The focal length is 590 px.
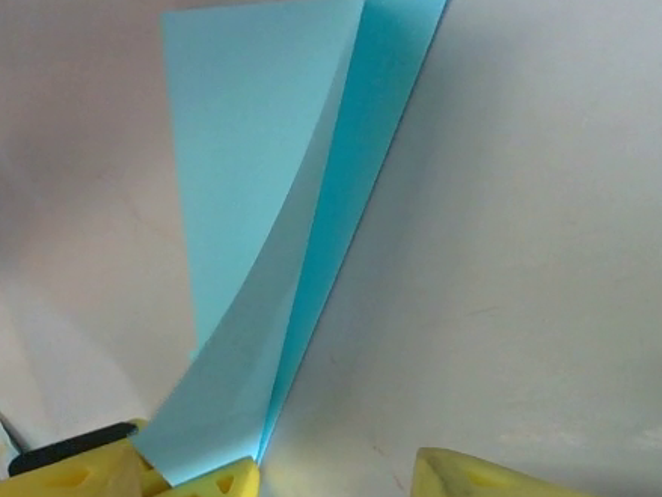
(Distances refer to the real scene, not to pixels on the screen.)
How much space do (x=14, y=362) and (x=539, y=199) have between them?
35.3 centimetres

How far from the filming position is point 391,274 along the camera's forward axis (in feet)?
0.44

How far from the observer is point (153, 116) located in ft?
0.59

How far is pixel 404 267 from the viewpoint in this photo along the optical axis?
131 mm

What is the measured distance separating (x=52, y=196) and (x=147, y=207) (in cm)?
8.0

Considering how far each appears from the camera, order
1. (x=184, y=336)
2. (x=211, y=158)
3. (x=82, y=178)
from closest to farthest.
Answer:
(x=211, y=158) → (x=184, y=336) → (x=82, y=178)

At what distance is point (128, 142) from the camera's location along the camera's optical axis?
19.3 centimetres

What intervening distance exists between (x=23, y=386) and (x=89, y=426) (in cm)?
9.6

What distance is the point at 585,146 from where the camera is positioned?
0.10 metres

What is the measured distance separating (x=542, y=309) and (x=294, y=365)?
74mm

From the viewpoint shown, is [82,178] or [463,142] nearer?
[463,142]

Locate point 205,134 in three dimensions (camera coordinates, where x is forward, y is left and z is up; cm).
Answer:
(16.5, 3.5, 3.2)

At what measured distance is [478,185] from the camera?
0.12 meters

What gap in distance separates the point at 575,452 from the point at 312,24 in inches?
4.01

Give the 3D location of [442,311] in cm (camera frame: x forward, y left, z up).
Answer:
(12.7, -2.3, -1.3)

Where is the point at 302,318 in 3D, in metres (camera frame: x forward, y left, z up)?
(0.156, 0.008, -0.019)

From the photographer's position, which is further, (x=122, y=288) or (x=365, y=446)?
(x=122, y=288)

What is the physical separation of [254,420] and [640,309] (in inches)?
4.04

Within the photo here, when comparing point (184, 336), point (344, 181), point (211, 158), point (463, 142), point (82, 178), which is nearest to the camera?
point (463, 142)

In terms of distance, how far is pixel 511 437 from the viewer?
0.407ft

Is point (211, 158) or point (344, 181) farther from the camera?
point (211, 158)

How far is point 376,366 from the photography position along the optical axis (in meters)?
0.14

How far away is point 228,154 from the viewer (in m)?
0.16
